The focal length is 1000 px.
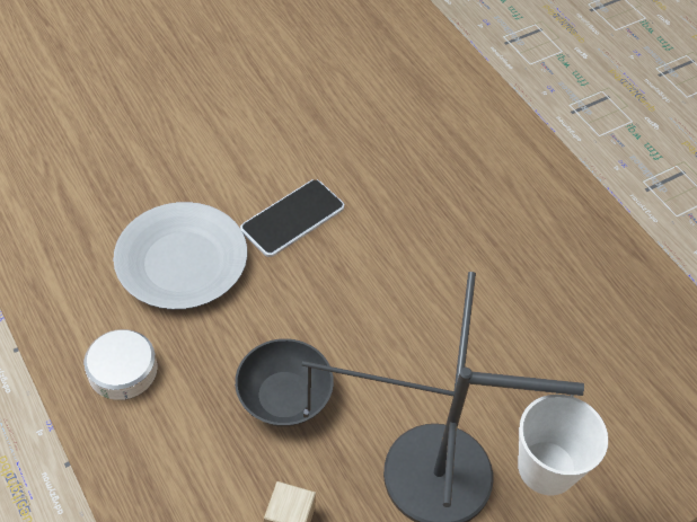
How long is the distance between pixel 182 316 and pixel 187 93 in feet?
1.339

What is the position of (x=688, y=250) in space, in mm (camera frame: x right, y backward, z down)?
(851, -2498, -25)

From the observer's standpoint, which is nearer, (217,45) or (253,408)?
(253,408)

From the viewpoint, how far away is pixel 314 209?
4.593 ft

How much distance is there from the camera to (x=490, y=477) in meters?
1.167

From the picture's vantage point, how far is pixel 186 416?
1213 mm

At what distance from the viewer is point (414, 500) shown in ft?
3.764

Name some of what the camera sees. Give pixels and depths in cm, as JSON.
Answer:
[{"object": "can", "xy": [121, 364], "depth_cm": 121.1}, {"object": "phone", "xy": [292, 218], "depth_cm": 138.9}, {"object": "cup", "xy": [559, 443], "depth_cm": 103.3}, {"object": "bowl", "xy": [282, 382], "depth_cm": 124.1}]

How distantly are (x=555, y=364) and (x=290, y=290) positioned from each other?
1.175 feet

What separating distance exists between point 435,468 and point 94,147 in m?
0.695

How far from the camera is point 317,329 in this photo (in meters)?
1.293

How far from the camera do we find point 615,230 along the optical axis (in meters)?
1.410

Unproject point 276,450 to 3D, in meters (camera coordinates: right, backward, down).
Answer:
(-0.085, -1.191, 0.226)

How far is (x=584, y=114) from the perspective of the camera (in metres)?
2.765

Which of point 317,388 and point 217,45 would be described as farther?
point 217,45

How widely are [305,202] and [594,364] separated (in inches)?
17.81

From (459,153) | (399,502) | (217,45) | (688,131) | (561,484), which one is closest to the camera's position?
(561,484)

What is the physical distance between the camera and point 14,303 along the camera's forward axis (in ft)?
4.256
